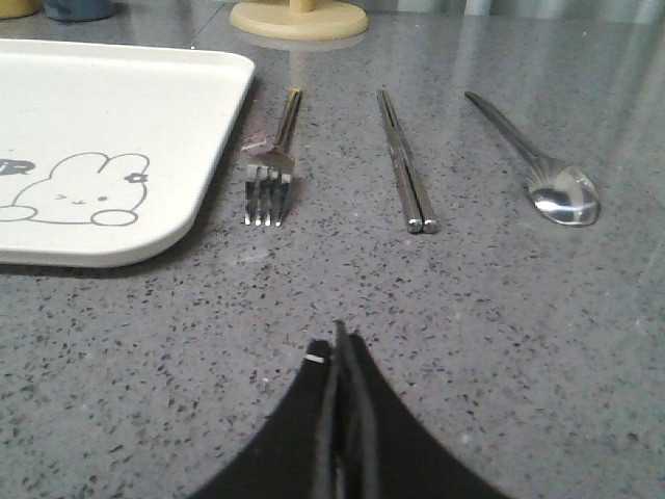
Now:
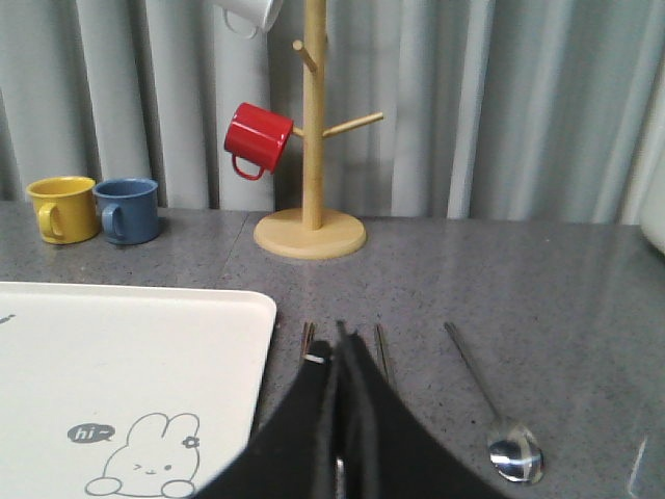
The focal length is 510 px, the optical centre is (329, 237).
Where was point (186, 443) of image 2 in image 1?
[130, 178]
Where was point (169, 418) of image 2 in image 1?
[110, 157]
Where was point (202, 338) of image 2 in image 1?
[158, 94]
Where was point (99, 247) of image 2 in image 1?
[38, 23]
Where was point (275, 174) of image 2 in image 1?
out of view
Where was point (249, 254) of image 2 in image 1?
[223, 33]
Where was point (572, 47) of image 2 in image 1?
out of view
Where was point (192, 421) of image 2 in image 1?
[140, 160]
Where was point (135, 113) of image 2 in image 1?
out of view
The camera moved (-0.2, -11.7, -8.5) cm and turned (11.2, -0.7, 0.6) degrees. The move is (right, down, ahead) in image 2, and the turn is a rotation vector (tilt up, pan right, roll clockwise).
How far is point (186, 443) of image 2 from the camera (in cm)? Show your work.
In image 1: (130, 178)
Lens distortion: small
With the camera's turn undone = (130, 178) rotated by (-11.2, 0.7, -0.6) degrees = (138, 280)
Disparity in y = 280 − 443 = -163 px
Pixels from centre = 280 − 237 = 43 px
Depth = (focal length × move down − pixels from centre × move ahead) ÷ disparity = (510 × (-11.7) − 43 × (-8.5)) ÷ (-163) = (-5967 − (-365.5)) ÷ (-163) = -5601.5 ÷ (-163) = 34.4 cm
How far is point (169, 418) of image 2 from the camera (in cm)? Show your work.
In image 1: (110, 157)
Lens distortion: small
With the camera's turn undone = (110, 157) rotated by (-11.2, 0.7, -0.6) degrees = (119, 260)
Disparity in y = 260 − 418 = -158 px
Pixels from centre = 260 − 237 = 23 px
Depth = (focal length × move down − pixels from centre × move ahead) ÷ disparity = (510 × (-11.7) − 23 × (-8.5)) ÷ (-158) = (-5967 − (-195.5)) ÷ (-158) = -5771.5 ÷ (-158) = 36.5 cm
